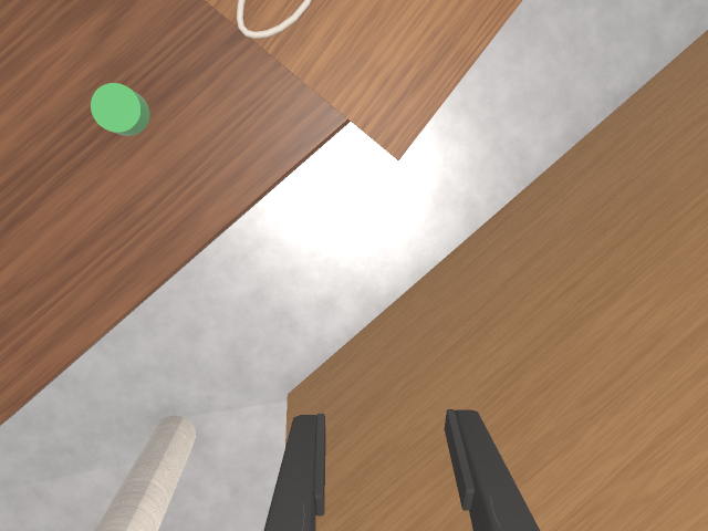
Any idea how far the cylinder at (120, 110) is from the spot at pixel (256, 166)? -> Roughly 3.9 inches
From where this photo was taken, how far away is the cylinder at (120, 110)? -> Roughly 13.5 inches
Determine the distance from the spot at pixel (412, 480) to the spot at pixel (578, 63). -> Roughly 38.0 inches
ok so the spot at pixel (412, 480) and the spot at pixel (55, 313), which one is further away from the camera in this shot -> The spot at pixel (412, 480)
